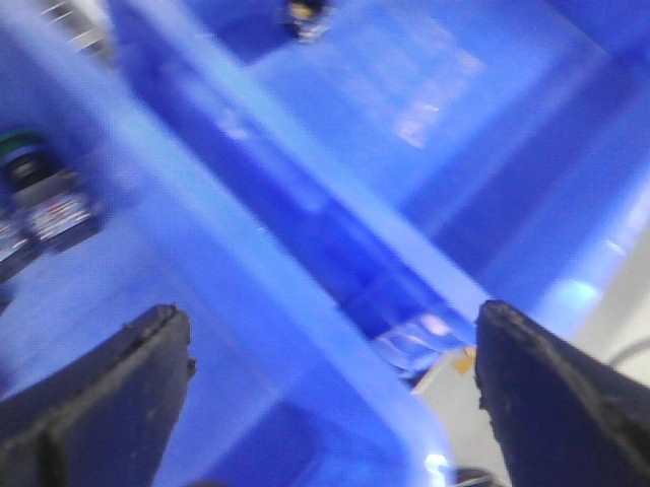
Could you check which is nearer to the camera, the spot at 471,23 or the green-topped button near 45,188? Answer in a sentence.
From the camera's viewpoint, the closer of the spot at 471,23 and the green-topped button near 45,188 is the green-topped button near 45,188.
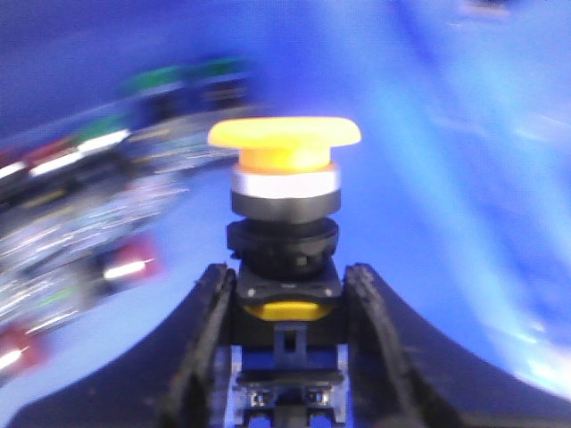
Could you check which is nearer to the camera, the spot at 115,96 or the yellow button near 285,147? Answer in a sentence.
From the camera's viewpoint, the closer of the spot at 115,96 and the yellow button near 285,147 is the yellow button near 285,147.
